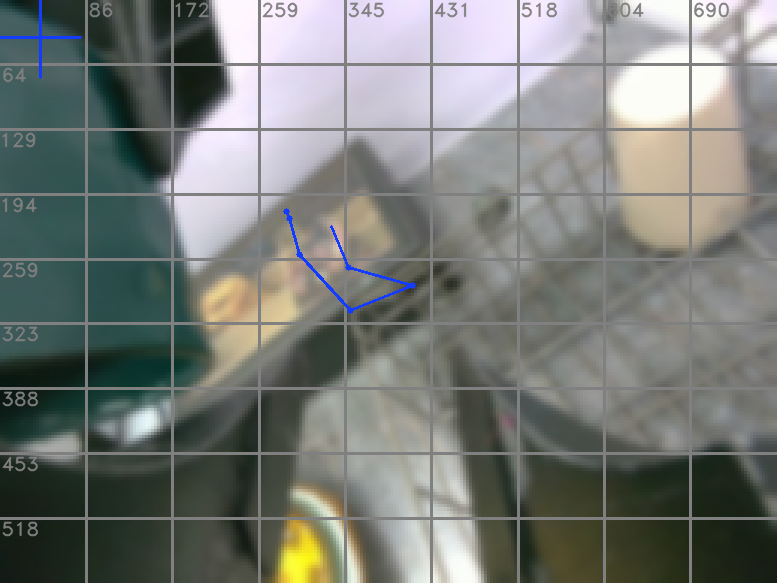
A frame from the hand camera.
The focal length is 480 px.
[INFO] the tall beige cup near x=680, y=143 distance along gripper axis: 167 mm.
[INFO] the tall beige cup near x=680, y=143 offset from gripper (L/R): Right by 178 mm.
